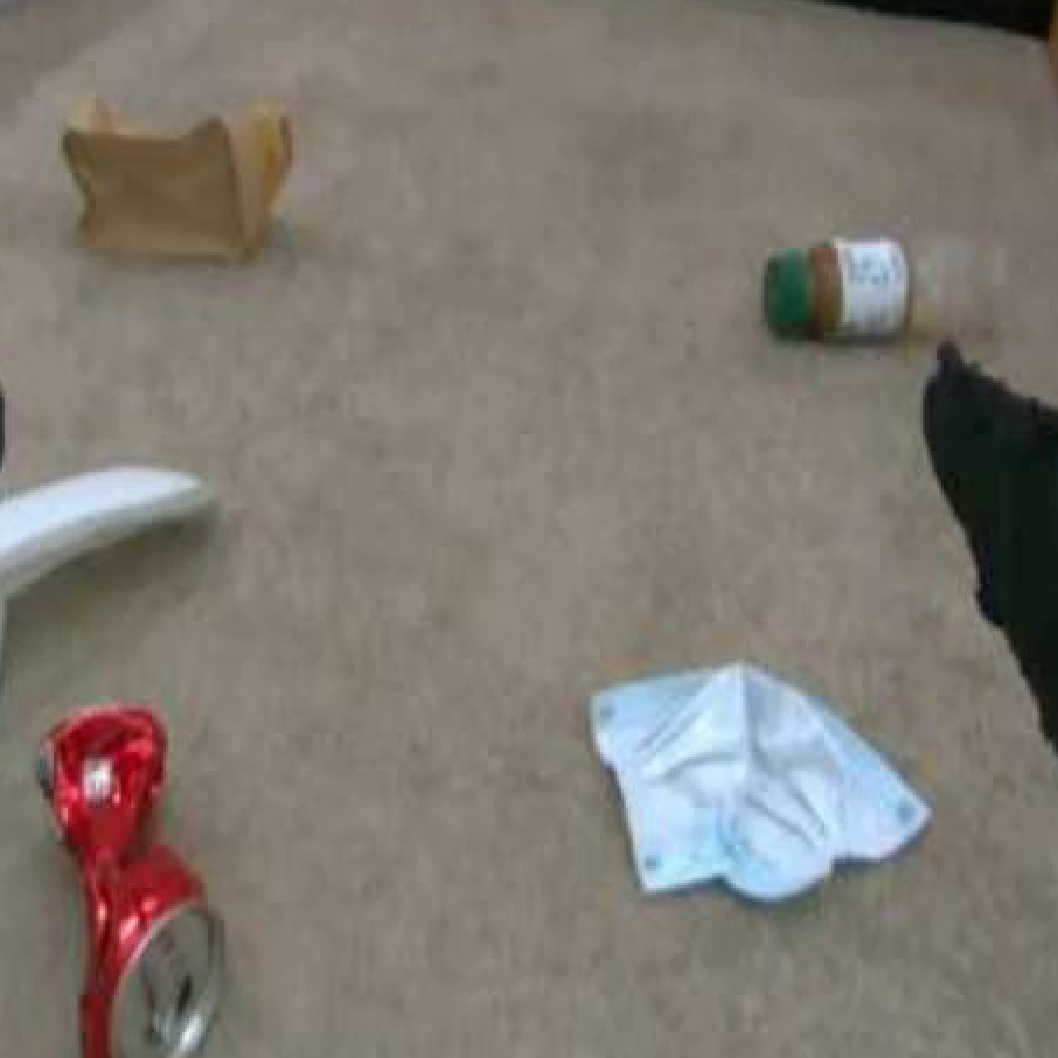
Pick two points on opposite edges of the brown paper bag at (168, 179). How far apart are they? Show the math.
Real span ≈ 15.5 cm
Endpoints: (74, 176), (282, 184)
Span in the image = √((282 − 74)² + (184 − 176)²) = 208 px
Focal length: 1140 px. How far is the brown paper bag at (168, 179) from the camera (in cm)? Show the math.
Distance from the camera = focal length × real span ÷ span in the image = 1140 × 15.5 ÷ 208 = 85.0 cm
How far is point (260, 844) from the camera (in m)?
0.492
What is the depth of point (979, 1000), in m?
0.444
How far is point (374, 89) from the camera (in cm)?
113.8
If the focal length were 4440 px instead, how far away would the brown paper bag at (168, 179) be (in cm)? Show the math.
Distance from the camera = focal length × real span ÷ span in the image = 4440 × 15.5 ÷ 208 = 330.9 cm
